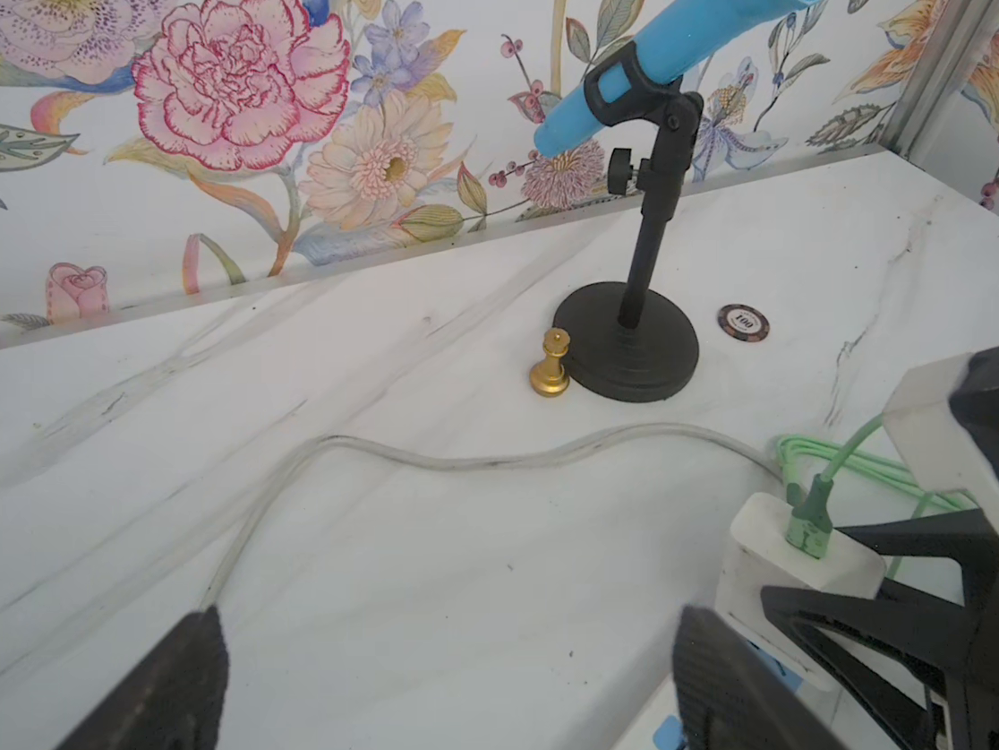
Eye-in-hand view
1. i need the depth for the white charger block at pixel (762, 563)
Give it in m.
0.251 m
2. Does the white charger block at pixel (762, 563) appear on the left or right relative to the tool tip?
right
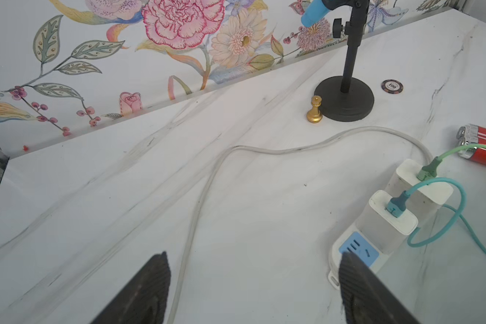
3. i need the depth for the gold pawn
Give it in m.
0.455 m
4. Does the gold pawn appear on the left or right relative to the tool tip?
right
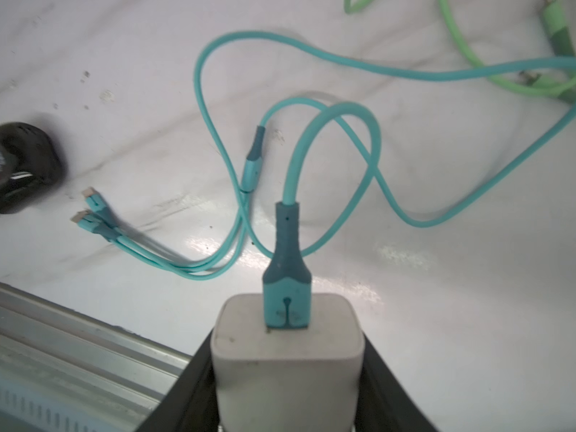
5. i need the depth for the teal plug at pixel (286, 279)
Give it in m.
0.064 m
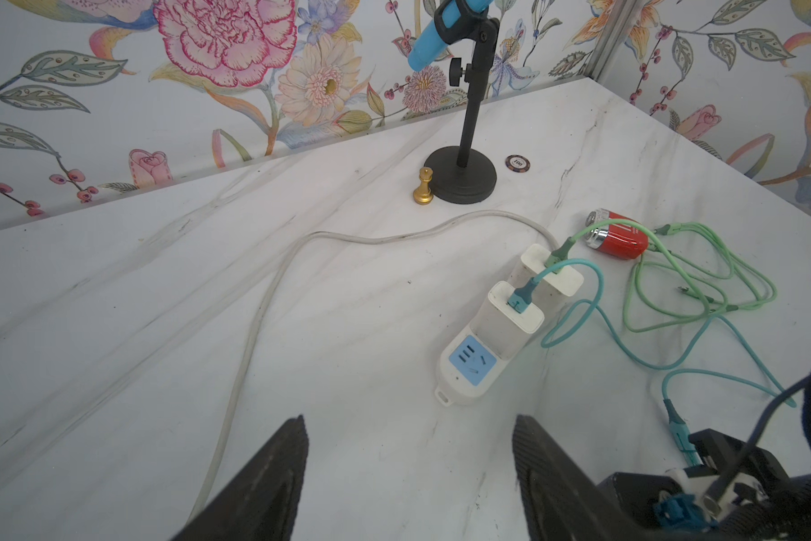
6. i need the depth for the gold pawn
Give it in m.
0.423 m
